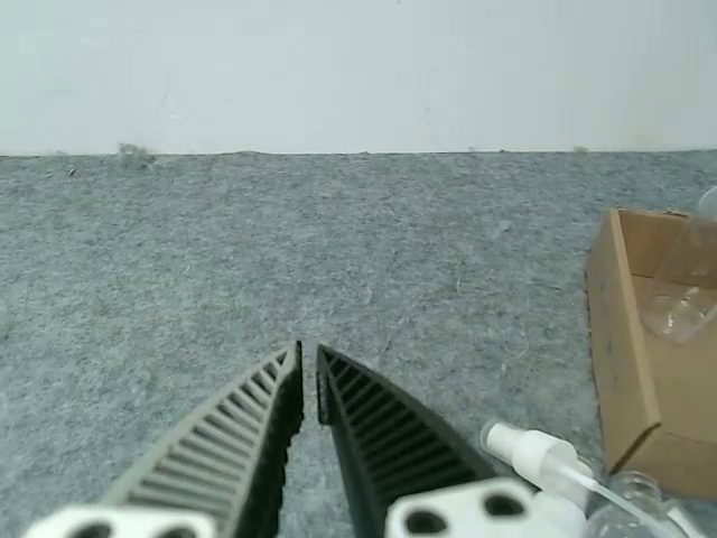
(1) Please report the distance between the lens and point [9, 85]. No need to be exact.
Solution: around 55 cm
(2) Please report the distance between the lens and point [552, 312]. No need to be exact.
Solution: around 39 cm
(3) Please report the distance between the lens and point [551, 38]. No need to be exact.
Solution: around 50 cm
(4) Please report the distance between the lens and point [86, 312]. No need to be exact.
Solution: around 39 cm
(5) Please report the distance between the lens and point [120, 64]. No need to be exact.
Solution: around 53 cm
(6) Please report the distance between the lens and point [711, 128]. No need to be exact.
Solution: around 55 cm
